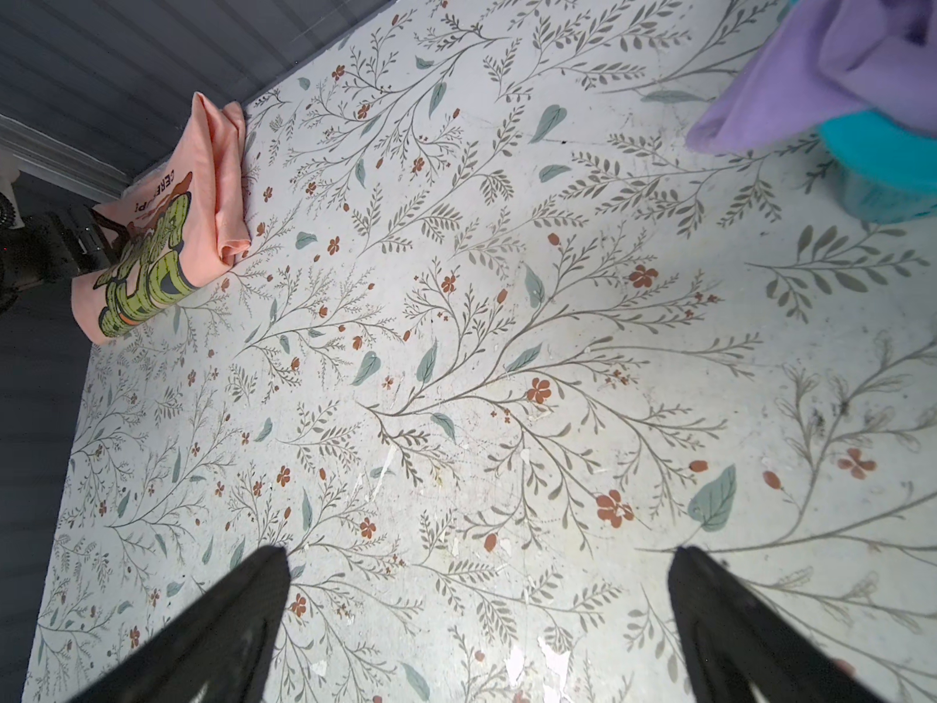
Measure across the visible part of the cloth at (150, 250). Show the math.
Physical size ≈ 32.4 cm
Edge pixels: (82, 328), (244, 145)
Size in pixels = √((244 - 82)² + (328 - 145)²) = 244 px
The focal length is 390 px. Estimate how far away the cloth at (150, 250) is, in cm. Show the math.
Depth = focal length × physical size / size in pixels = 390 × 32.4 / 244 = 51.8 cm
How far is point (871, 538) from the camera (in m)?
0.169
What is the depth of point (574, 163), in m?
0.272
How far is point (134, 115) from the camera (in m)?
0.578
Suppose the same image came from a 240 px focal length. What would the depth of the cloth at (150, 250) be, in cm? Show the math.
Depth = focal length × physical size / size in pixels = 240 × 32.4 / 244 = 31.9 cm
